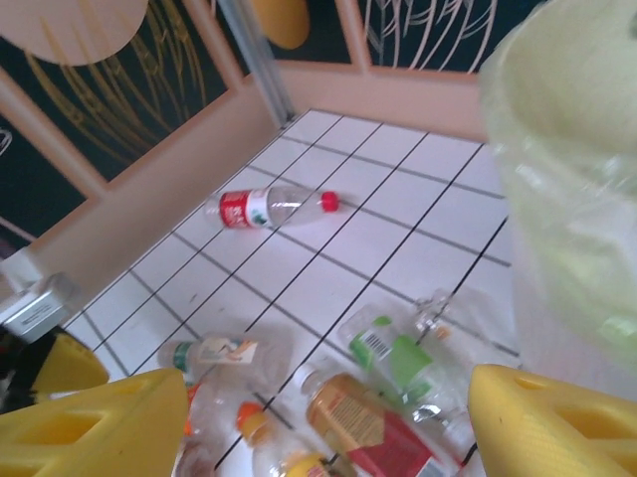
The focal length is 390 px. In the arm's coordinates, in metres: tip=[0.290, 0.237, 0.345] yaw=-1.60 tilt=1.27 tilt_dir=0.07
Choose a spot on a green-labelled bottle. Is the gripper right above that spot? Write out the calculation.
Green-labelled bottle: at (398, 363)
Going straight down, the gripper lands: below the picture
Gap right in the picture ≈ -0.007 m
Gap up in the picture ≈ 0.143 m
Picture right, in the arm's axes = (cos(yaw), sin(yaw)) = (cos(-1.60), sin(-1.60)) = (-0.029, -1.000)
Picture up, in the arm's axes = (-sin(yaw), cos(yaw)) = (1.000, -0.029)
Move = gap right * picture right + gap up * picture up = -0.007 * (-0.029, -1.000) + 0.143 * (1.000, -0.029) = (0.143, 0.003) m
Target = tip + move = (0.290, 0.237) + (0.143, 0.003) = (0.433, 0.240) m
Distance to move = sqrt(0.143^2 + 0.003^2) = 0.143 m
Lined up (within 0.02 m)? 0.143 >= 0.02, so no
